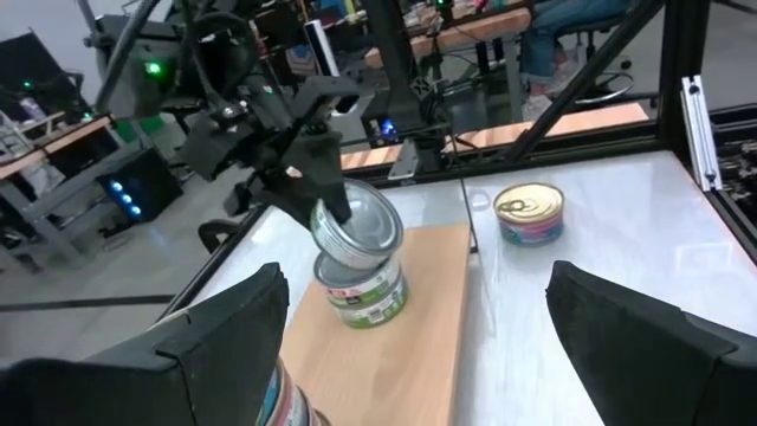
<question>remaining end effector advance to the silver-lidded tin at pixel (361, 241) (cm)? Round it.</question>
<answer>Approximately 23 cm.</answer>
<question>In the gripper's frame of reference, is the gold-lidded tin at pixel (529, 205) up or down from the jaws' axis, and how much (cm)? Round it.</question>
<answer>In gripper coordinates, the vertical correction needed to align with the gold-lidded tin at pixel (529, 205) is 10 cm down.</answer>
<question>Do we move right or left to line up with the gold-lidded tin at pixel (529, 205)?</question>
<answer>I'm going with right.</answer>
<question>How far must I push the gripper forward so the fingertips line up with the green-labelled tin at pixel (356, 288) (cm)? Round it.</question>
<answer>The green-labelled tin at pixel (356, 288) is 23 cm ahead.</answer>
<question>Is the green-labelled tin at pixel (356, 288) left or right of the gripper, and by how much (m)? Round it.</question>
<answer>0.04 m left to line up with the green-labelled tin at pixel (356, 288).</answer>
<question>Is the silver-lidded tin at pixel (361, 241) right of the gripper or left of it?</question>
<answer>Left, as far as I can tell.</answer>
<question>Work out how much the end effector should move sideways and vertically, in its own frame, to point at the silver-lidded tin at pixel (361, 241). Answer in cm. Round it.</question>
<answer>In the tool frame, pointing the fingers straight at the silver-lidded tin at pixel (361, 241) calls for a shift of 3 cm left and 9 cm down.</answer>
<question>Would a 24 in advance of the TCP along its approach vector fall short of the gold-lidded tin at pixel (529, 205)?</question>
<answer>no</answer>
